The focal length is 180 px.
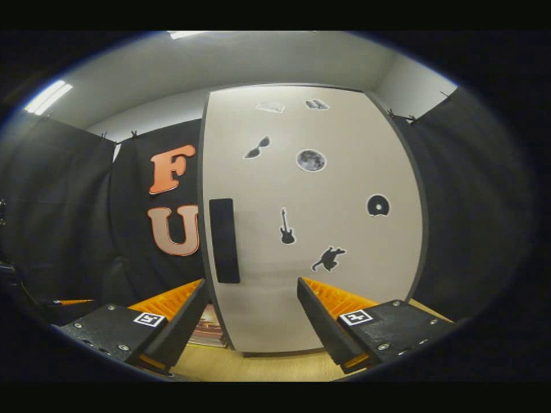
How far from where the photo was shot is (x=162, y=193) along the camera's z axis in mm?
829

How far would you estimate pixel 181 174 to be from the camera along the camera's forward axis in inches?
34.38

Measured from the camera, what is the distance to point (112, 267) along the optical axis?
26.72 inches

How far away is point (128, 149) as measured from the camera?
0.705 metres

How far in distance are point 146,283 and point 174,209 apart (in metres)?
0.619

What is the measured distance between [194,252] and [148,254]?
1.020ft

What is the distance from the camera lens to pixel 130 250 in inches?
29.35

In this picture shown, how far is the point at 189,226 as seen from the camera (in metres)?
0.869

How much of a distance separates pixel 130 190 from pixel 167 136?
43.4 centimetres

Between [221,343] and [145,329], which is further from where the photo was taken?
[221,343]

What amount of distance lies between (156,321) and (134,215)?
1.031m

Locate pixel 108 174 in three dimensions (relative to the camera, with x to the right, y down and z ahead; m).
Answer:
(-1.003, -0.271, 0.650)

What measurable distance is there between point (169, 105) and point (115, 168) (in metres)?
0.622

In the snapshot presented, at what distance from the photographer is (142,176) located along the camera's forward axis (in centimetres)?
76.4

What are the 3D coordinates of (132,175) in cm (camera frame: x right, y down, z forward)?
(-82.4, -23.9, 73.6)

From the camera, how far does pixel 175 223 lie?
859mm

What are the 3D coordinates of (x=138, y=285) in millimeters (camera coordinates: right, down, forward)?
(-903, 594, 750)

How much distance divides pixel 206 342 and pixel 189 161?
3.337ft

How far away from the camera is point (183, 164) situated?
2.880 ft
